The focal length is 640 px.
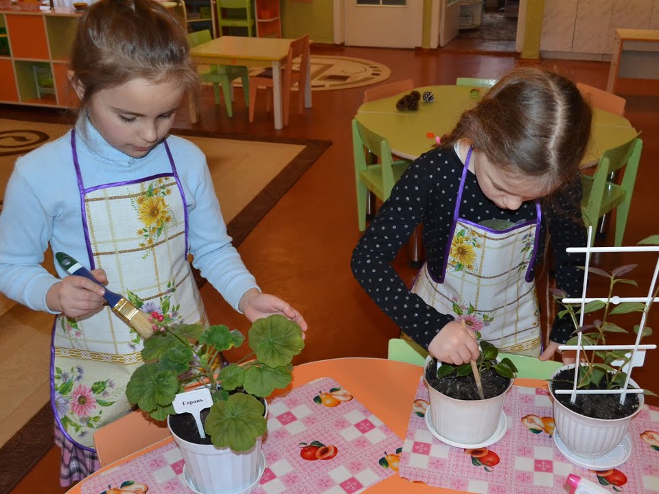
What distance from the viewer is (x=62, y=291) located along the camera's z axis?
1.14 meters

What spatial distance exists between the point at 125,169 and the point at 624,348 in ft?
3.25

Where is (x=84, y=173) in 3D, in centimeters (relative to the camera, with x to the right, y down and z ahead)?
(-48, -14, 128)

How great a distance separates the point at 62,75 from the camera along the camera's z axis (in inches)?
224

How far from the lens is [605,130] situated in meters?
3.02

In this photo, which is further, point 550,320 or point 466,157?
point 550,320

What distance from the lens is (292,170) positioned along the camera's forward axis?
4.54 meters

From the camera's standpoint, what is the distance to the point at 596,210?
8.78 feet

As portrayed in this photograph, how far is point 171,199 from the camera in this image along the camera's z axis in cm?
137

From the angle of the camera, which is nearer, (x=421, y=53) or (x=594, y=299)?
(x=594, y=299)

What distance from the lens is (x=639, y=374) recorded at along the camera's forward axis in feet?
7.85

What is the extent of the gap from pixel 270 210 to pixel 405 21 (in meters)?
5.30

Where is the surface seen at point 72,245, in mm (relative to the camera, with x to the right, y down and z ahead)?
(-519, -4, 1329)

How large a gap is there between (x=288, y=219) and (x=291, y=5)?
568 cm

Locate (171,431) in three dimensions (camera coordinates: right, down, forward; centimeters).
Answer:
(-23, 27, 96)

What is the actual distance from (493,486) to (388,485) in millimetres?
164

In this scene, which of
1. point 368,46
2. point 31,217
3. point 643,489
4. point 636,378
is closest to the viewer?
point 643,489

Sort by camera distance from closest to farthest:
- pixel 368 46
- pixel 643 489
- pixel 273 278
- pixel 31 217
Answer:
pixel 643 489, pixel 31 217, pixel 273 278, pixel 368 46

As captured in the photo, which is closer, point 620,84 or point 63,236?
point 63,236

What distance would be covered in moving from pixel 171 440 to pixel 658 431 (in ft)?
2.78

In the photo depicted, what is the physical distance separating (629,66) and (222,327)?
598 centimetres

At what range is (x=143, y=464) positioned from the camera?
1.07m

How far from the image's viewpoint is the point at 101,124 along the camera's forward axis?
118cm
